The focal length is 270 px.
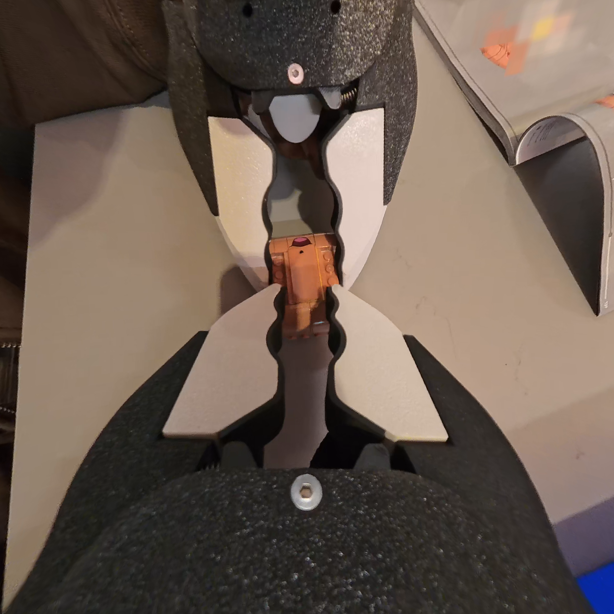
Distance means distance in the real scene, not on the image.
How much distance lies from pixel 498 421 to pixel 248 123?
232mm

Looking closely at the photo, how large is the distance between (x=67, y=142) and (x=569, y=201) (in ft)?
1.30

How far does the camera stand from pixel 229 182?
122 mm

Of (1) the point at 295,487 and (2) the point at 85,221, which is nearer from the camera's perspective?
(1) the point at 295,487

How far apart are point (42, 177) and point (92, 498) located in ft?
0.82

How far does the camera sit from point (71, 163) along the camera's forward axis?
0.20m

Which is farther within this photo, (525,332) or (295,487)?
(525,332)

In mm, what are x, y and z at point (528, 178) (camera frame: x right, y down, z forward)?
(179, -104, 217)

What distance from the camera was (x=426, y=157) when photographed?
0.22m

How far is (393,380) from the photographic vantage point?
3.08 inches

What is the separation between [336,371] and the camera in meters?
0.08

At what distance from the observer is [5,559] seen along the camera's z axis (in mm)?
165

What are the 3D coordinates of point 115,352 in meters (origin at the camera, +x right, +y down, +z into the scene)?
(-0.129, 0.031, 0.180)

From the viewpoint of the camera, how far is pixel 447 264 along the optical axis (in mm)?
202

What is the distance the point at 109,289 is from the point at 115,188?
0.08 meters

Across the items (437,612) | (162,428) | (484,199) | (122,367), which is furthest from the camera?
(484,199)

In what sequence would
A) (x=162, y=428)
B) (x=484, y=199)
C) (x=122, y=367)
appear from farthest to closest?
(x=484, y=199) → (x=122, y=367) → (x=162, y=428)

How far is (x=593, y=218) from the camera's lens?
21.4 cm

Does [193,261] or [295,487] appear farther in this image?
[193,261]

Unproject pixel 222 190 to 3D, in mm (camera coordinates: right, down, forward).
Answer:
(-40, -54, 124)

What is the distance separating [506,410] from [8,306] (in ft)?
1.14

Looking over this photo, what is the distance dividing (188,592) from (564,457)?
0.25m

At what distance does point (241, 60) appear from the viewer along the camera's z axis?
98mm
